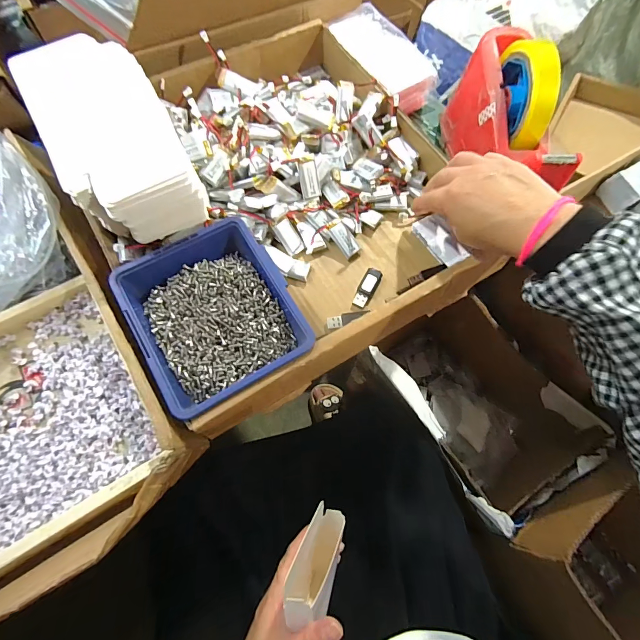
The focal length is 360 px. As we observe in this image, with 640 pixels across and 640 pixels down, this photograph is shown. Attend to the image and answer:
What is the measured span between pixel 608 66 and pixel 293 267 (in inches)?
42.50

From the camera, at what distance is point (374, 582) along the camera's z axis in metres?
0.388

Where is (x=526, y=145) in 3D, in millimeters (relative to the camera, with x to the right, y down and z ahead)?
(198, -167, 346)

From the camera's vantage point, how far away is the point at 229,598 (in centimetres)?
41.7

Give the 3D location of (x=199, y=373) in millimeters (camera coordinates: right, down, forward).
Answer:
(-98, 43, 294)

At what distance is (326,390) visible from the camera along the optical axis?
3.430ft

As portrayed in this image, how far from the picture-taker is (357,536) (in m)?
0.426

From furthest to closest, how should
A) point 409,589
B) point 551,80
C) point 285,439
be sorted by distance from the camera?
point 285,439, point 409,589, point 551,80

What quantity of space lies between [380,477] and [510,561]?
1.717 feet

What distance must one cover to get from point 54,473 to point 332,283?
0.287 meters

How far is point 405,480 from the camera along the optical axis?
1.645 feet

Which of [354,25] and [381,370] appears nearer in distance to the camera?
[354,25]

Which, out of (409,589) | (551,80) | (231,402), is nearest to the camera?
(231,402)

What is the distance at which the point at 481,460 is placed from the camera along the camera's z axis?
2.825ft

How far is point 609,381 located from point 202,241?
34.0cm

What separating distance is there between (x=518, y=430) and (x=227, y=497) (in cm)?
66.1

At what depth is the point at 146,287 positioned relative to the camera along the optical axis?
317 mm

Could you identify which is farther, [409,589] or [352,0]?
[352,0]

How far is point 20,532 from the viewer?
0.883ft

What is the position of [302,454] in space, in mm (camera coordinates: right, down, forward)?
(-25, 187, 504)

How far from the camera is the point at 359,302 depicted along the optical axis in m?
0.359

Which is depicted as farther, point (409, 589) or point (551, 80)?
point (409, 589)

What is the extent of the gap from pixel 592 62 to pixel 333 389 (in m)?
1.081
